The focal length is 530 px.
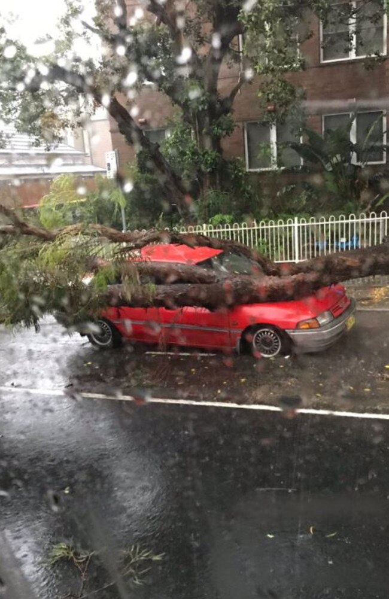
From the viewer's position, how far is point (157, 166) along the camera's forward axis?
14.9 metres

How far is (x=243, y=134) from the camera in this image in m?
17.0

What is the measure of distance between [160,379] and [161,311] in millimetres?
984

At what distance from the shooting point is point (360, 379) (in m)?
6.31

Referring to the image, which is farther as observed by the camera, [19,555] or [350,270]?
[350,270]

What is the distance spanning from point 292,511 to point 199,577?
92cm

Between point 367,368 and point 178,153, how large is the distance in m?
9.58

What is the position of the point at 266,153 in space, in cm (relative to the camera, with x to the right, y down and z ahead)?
(202, -413, 1499)

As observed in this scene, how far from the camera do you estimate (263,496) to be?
402 cm

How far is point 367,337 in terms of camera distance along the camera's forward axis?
307 inches

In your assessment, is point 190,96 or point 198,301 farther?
point 190,96

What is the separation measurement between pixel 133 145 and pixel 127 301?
991 cm

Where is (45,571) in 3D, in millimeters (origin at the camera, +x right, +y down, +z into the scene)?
(-952, 1732, 3375)

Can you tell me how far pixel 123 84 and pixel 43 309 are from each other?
27.3 ft

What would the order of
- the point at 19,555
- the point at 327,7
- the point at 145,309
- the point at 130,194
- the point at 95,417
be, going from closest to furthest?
the point at 19,555, the point at 95,417, the point at 145,309, the point at 327,7, the point at 130,194

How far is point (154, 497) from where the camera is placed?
412 cm

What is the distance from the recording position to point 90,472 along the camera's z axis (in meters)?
4.62

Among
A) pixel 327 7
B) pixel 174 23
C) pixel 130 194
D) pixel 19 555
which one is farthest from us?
pixel 130 194

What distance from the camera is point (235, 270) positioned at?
7488mm

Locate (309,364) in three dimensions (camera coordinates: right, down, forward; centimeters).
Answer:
(148, 83, 681)

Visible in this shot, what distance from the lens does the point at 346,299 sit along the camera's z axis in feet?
24.4

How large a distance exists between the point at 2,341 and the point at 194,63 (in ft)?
27.0

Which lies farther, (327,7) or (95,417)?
(327,7)
